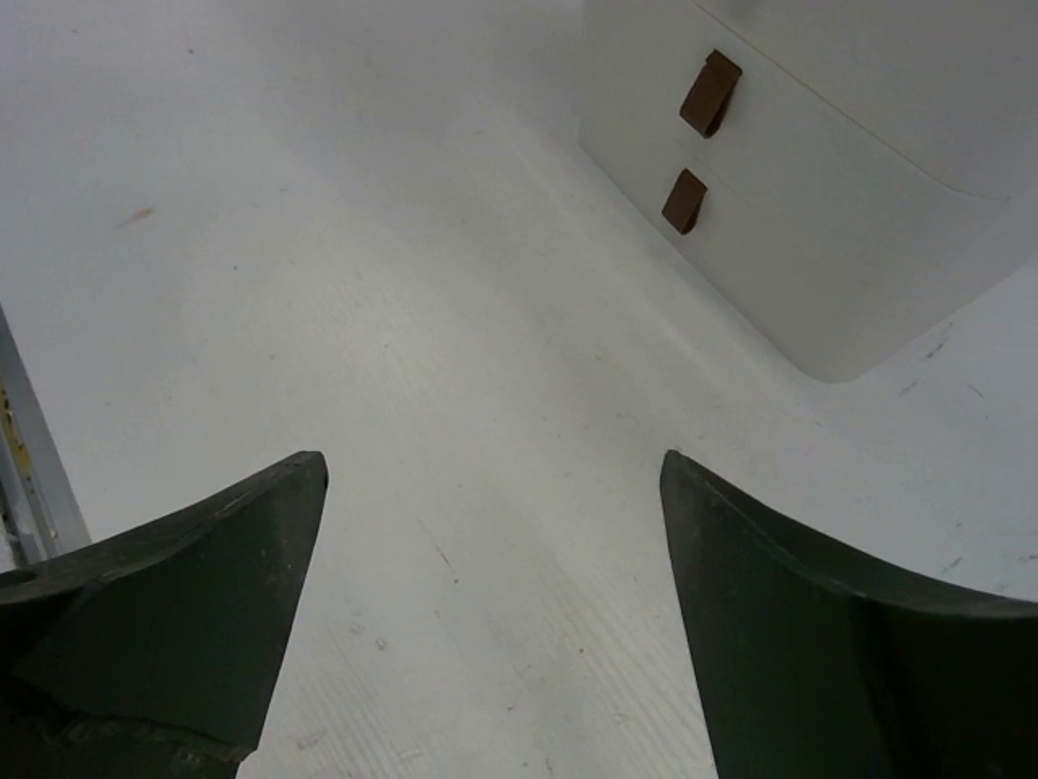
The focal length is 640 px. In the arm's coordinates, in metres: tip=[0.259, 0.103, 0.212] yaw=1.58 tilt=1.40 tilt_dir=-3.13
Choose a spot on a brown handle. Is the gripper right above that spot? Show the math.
Brown handle: pixel (704, 106)
Spot straight below the gripper: (509, 622)
Offset right in the image ≈ 0.095 m
Offset up in the image ≈ 0.223 m
Image right, in the arm's axes = (cos(yaw), sin(yaw)) = (cos(1.58), sin(1.58)) = (-0.009, 1.000)
Image up, in the arm's axes = (-sin(yaw), cos(yaw)) = (-1.000, -0.009)
Move = offset right * image right + offset up * image up = 0.095 * (-0.009, 1.000) + 0.223 * (-1.000, -0.009) = (-0.224, 0.093) m
Target = tip + move = (0.259, 0.103) + (-0.224, 0.093) = (0.035, 0.196) m
Distance to move = sqrt((-0.224)^2 + 0.093^2) = 0.243 m
Lined up (within 0.02 m)? 0.243 >= 0.02, so no
